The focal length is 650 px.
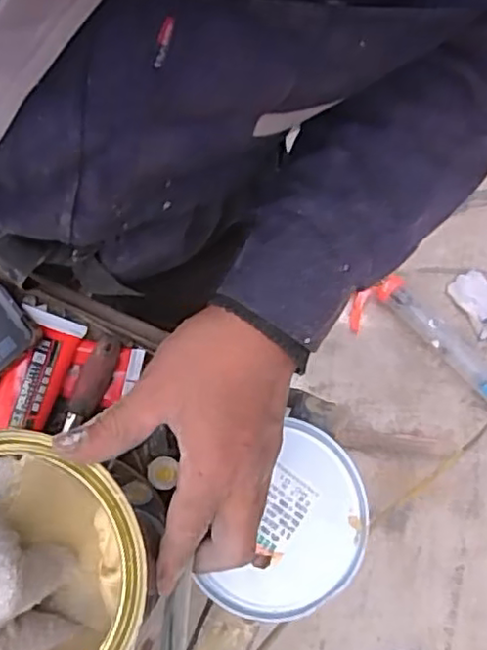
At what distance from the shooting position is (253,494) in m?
0.368

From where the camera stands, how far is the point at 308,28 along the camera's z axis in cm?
23.2

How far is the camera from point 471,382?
1.349m

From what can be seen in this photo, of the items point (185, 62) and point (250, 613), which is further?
point (250, 613)

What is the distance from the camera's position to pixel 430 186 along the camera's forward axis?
38.6cm

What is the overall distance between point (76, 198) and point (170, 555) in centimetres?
20.6

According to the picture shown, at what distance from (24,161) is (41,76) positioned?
0.149 ft

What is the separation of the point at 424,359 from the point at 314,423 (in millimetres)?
927

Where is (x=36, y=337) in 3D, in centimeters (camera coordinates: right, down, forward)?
(-16.1, 1.0, 49.5)

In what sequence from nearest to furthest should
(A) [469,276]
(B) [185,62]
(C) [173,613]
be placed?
(B) [185,62]
(C) [173,613]
(A) [469,276]

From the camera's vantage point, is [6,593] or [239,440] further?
[239,440]

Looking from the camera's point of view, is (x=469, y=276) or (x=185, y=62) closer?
(x=185, y=62)

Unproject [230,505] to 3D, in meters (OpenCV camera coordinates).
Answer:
(-0.008, 0.102, 0.365)

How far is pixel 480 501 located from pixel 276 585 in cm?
93.6

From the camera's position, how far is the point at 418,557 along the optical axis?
4.178ft

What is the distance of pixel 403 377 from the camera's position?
4.570ft

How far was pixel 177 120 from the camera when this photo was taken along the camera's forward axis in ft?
0.927

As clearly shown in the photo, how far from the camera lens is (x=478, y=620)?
1.228m

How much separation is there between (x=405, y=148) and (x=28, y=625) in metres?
0.330

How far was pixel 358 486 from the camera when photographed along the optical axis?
525 millimetres

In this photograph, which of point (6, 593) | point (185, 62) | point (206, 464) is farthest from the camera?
point (206, 464)

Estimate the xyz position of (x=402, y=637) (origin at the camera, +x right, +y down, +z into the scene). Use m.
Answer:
(0.293, 0.582, 1.220)

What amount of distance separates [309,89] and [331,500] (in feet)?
1.143
